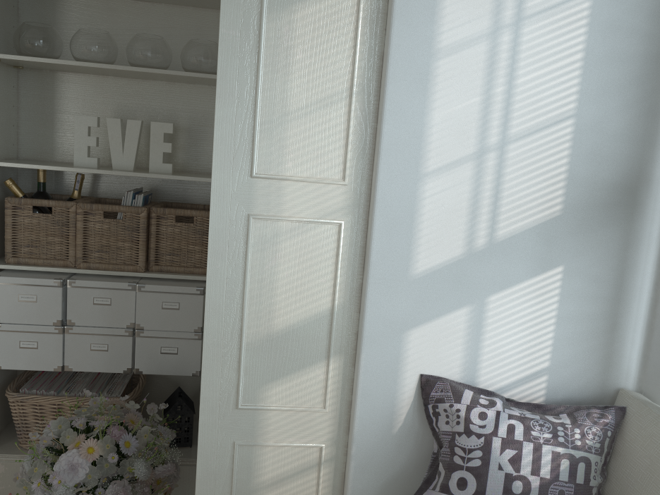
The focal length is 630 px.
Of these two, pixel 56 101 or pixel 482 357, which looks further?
pixel 56 101

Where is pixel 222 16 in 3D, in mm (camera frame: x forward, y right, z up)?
(1487, -255, 547)

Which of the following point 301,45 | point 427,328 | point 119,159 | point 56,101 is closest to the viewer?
point 301,45

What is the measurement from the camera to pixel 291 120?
5.06 feet

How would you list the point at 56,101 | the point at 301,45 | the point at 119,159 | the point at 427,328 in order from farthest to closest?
the point at 56,101, the point at 119,159, the point at 427,328, the point at 301,45

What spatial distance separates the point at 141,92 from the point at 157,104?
3.3 inches

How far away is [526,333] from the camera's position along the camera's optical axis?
1.66 metres

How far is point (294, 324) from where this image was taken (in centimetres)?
163

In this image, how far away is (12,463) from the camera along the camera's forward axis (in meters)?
2.58

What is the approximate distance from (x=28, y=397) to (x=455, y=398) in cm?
184

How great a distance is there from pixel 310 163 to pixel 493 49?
53 centimetres

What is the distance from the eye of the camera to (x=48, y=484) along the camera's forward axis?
204 cm

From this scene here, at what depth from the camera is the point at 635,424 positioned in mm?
1569

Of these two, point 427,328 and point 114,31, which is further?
point 114,31

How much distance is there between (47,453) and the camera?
2037 mm

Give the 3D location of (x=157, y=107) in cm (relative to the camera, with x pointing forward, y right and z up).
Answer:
(279, -77, 62)

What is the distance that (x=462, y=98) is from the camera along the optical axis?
5.05 ft

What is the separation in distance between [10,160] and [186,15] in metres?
0.97

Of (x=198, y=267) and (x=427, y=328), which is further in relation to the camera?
(x=198, y=267)

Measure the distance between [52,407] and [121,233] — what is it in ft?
2.55

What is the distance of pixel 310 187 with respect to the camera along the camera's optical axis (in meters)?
1.57

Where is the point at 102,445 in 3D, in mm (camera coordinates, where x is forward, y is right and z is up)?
(2028, -735, -641)

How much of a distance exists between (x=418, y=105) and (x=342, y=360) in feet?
2.25
